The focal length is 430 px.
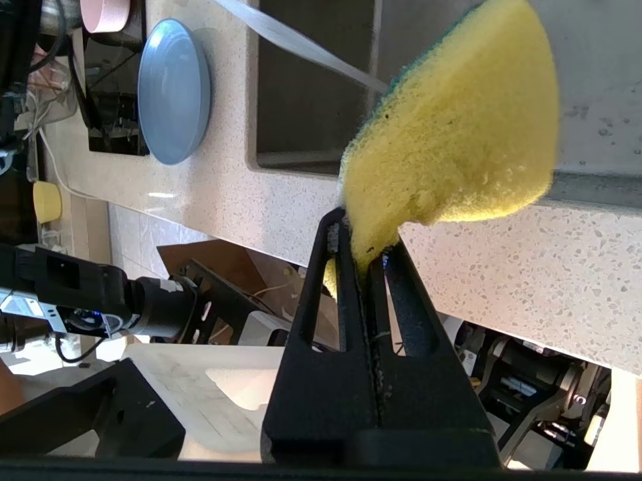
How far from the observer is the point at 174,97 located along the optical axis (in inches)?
25.00

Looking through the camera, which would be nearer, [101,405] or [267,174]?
[101,405]

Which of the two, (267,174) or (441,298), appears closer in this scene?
(441,298)

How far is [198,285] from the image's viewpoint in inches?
26.82

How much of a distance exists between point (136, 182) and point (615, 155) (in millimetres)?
734

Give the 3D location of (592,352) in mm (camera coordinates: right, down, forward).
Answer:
(176, 73, 281)

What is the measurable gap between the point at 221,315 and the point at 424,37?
0.48 m

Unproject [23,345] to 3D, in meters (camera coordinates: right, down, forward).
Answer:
(-0.808, 0.285, 1.151)

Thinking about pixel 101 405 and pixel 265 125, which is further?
pixel 265 125

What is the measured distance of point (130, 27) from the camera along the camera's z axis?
0.72 meters

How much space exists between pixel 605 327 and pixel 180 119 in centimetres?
57.2

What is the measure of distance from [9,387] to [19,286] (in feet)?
2.38

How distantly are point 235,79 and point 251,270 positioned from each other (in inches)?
58.69

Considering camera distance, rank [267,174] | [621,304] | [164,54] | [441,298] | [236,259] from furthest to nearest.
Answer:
[236,259]
[164,54]
[267,174]
[441,298]
[621,304]

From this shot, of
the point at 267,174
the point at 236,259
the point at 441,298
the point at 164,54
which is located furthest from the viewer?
the point at 236,259

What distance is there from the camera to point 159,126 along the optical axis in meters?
0.66

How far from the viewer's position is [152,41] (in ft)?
2.06

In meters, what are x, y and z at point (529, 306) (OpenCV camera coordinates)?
(0.148, 0.047, 0.307)

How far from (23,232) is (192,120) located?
3.293ft

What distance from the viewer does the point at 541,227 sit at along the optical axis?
0.30 metres

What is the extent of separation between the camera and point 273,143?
56.2cm

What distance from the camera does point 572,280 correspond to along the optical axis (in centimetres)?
28.6

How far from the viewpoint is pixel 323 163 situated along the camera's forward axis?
604 mm
